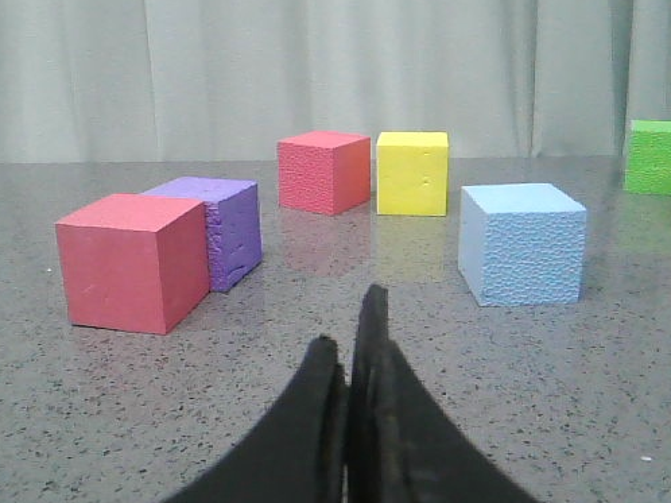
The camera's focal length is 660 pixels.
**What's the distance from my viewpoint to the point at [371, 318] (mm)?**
122 mm

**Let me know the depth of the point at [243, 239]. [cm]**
43.9 cm

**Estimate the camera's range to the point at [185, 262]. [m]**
0.385 m

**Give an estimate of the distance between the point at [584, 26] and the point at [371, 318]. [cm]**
70.8 cm

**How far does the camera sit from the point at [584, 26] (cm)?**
72.2 cm

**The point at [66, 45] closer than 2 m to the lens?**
yes

